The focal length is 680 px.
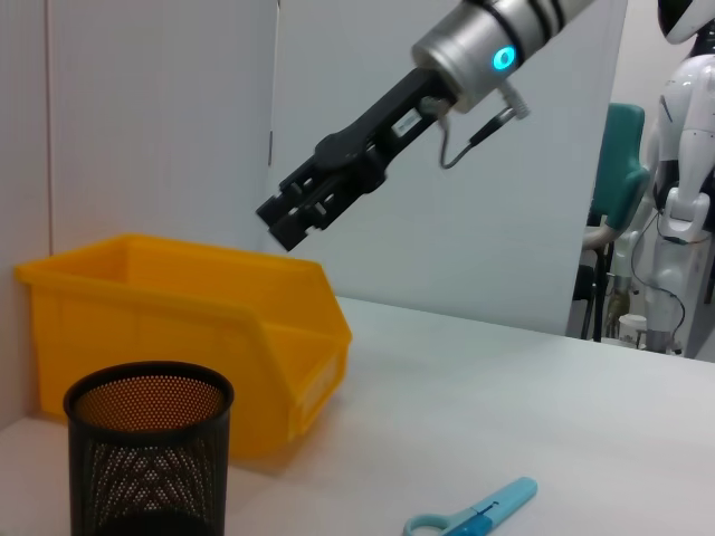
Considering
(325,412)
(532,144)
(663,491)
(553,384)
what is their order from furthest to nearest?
1. (532,144)
2. (553,384)
3. (325,412)
4. (663,491)

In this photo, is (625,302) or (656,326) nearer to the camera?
(656,326)

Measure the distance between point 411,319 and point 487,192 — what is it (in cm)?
17.9

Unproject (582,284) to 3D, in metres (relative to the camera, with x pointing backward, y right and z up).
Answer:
(-2.381, 0.811, -0.047)

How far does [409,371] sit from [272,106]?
1.312 ft

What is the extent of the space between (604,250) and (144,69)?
2094 mm

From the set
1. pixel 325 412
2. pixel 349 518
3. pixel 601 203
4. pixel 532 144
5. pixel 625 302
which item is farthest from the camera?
pixel 625 302

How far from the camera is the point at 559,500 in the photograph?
0.47 metres

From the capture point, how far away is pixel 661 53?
2280 millimetres

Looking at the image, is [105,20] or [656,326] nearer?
[105,20]

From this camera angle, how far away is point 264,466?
0.48m

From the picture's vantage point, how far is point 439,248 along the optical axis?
0.85 meters

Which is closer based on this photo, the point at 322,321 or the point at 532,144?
the point at 322,321

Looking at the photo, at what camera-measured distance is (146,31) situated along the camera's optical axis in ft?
1.94

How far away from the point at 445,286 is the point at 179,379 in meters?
0.52

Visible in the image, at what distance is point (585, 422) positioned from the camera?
1.953 feet

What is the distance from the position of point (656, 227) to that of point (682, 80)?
409 millimetres

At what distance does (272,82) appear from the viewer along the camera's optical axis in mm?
859

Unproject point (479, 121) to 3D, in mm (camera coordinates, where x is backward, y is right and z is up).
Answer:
(-803, 153, 176)

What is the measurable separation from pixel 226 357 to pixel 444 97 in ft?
0.78

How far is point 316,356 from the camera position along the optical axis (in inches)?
22.43

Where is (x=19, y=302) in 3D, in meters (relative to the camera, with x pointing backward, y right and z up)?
(-0.498, -0.239, -0.023)

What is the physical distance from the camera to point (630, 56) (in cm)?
231.4
